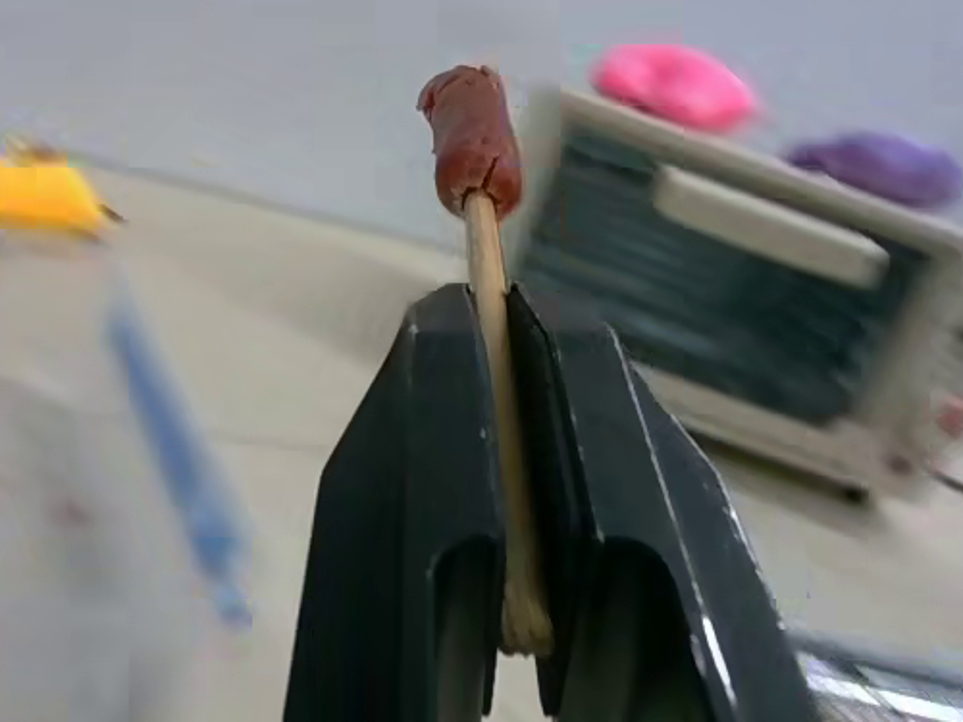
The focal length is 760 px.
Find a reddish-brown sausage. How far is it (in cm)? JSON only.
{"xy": [474, 141], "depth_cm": 12.8}
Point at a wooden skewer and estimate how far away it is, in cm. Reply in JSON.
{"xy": [490, 280], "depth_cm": 9.8}
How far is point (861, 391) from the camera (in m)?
0.456
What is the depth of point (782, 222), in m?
0.431
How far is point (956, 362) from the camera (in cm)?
44.3
